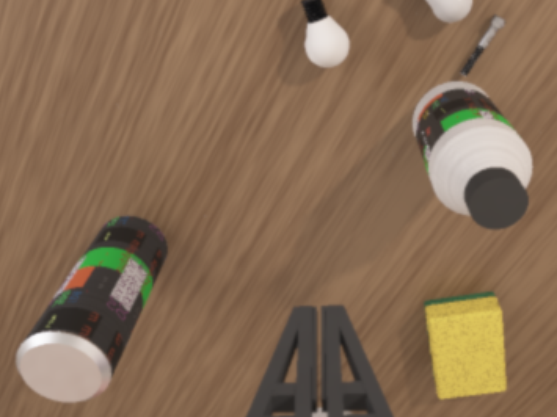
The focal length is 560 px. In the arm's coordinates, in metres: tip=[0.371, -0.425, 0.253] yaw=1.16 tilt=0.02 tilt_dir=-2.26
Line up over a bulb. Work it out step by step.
Bulb: at (324, 35)
Spot straight below the gripper: (326, 54)
Offset right in the picture ≈ -0.002 m
Offset up in the picture ≈ 0.011 m
Picture right, in the arm's axes = (cos(yaw), sin(yaw)) = (cos(1.16), sin(1.16)) = (0.399, 0.917)
Picture up, in the arm's axes = (-sin(yaw), cos(yaw)) = (-0.917, 0.399)
Move = offset right × picture right + offset up × picture up = -0.002 × (0.399, 0.917) + 0.011 × (-0.917, 0.399) = (-0.011, 0.003) m
Goal = tip + move = (0.371, -0.425) + (-0.011, 0.003) = (0.360, -0.422) m
Distance to move = √((-0.011)² + 0.003²) = 0.011 m
Lined up already (within 0.02 m)? 0.011 < 0.02, so yes
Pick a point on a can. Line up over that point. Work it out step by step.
Can: at (94, 312)
Spot straight below the gripper: (326, 54)
Offset right in the picture ≈ -0.137 m
Offset up in the picture ≈ -0.129 m
Picture right, in the arm's axes = (cos(yaw), sin(yaw)) = (cos(1.16), sin(1.16)) = (0.399, 0.917)
Picture up, in the arm's axes = (-sin(yaw), cos(yaw)) = (-0.917, 0.399)
Move = offset right × picture right + offset up × picture up = -0.137 × (0.399, 0.917) + (-0.129) × (-0.917, 0.399) = (0.064, -0.177) m
Goal = tip + move = (0.371, -0.425) + (0.064, -0.177) = (0.435, -0.602) m
Distance to move = √(0.064² + (-0.177)²) = 0.188 m
Lined up already (within 0.02 m)? 0.188 ≥ 0.02, so no
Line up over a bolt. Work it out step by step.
Bolt: at (484, 43)
Spot straight below the gripper: (326, 54)
Offset right in the picture ≈ 0.100 m
Offset up in the picture ≈ 0.001 m
Picture right, in the arm's axes = (cos(yaw), sin(yaw)) = (cos(1.16), sin(1.16)) = (0.399, 0.917)
Picture up, in the arm's axes = (-sin(yaw), cos(yaw)) = (-0.917, 0.399)
Move = offset right × picture right + offset up × picture up = 0.100 × (0.399, 0.917) + 0.001 × (-0.917, 0.399) = (0.039, 0.092) m
Goal = tip + move = (0.371, -0.425) + (0.039, 0.092) = (0.410, -0.333) m
Distance to move = √(0.039² + 0.092²) = 0.100 m
Lined up already (within 0.02 m)? 0.100 ≥ 0.02, so no
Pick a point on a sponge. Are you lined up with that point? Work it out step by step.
Sponge: at (466, 344)
Spot straight below the gripper: (326, 54)
Offset right in the picture ≈ 0.108 m
Offset up in the picture ≈ -0.235 m
Picture right, in the arm's axes = (cos(yaw), sin(yaw)) = (cos(1.16), sin(1.16)) = (0.399, 0.917)
Picture up, in the arm's axes = (-sin(yaw), cos(yaw)) = (-0.917, 0.399)
Move = offset right × picture right + offset up × picture up = 0.108 × (0.399, 0.917) + (-0.235) × (-0.917, 0.399) = (0.259, 0.005) m
Goal = tip + move = (0.371, -0.425) + (0.259, 0.005) = (0.630, -0.420) m
Distance to move = √(0.259² + 0.005²) = 0.259 m
Lined up (within 0.02 m)? 0.259 ≥ 0.02, so no
